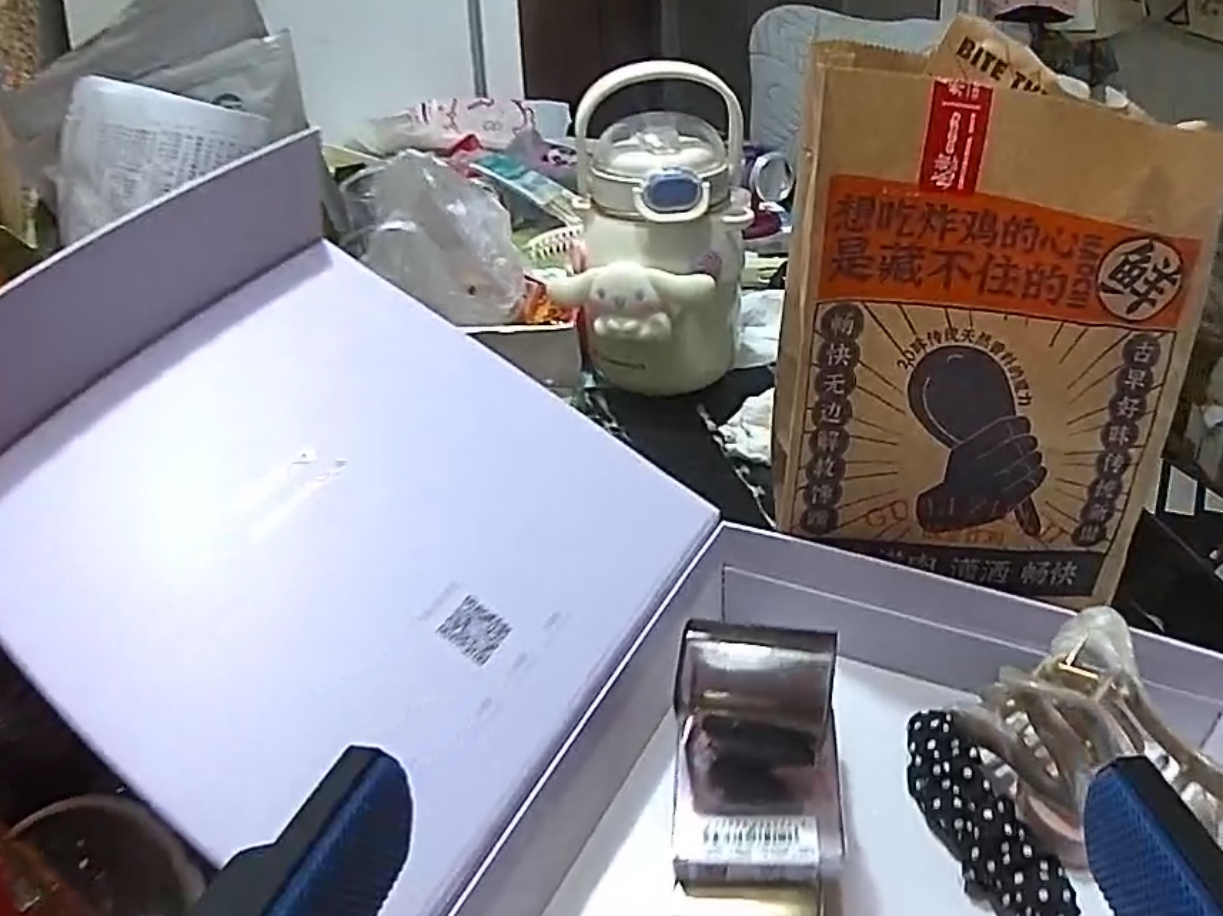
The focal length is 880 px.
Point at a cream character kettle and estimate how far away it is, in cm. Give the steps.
Pixel: (660, 250)
Edge pixels: (586, 220), (740, 235)
Span in the image = √((740 - 586)² + (235 - 220)²) = 155 px
True span ≈ 8.8 cm
Distance = focal length × true span / span in the image = 880 × 8.8 / 155 = 50.0 cm
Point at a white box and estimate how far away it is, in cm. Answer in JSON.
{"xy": [216, 475], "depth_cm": 26.2}
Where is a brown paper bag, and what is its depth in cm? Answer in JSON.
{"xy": [1001, 256], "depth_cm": 28.2}
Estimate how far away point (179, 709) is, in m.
0.213
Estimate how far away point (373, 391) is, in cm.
31.3
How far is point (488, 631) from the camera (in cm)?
27.6
